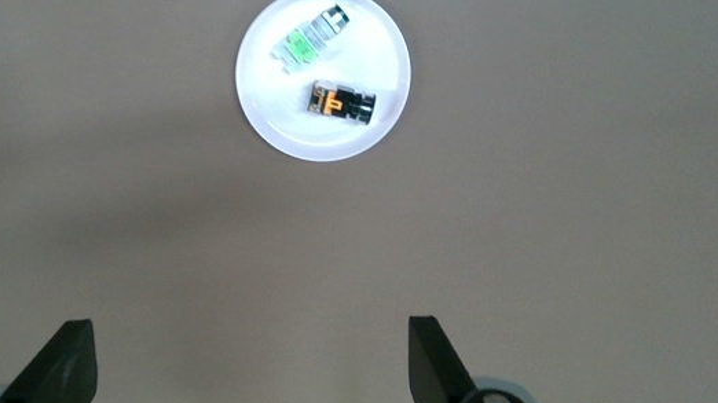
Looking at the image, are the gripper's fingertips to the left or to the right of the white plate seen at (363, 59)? Left.
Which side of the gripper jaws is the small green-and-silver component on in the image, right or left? Right.
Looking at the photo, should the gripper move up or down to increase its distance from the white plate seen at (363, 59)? Down.
